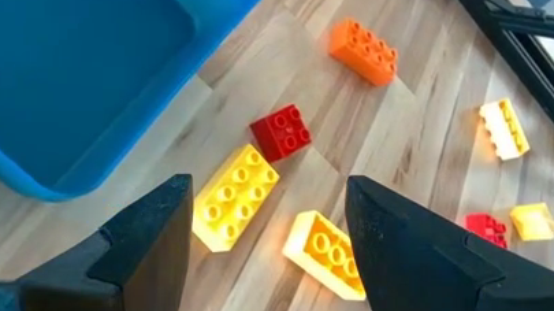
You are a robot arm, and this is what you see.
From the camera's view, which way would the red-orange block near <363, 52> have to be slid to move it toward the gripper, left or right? left
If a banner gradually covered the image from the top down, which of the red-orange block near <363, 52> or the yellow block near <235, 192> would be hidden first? the red-orange block
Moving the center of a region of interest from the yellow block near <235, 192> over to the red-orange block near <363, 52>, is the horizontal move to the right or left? right
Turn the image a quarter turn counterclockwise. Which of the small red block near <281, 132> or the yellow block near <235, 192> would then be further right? the yellow block
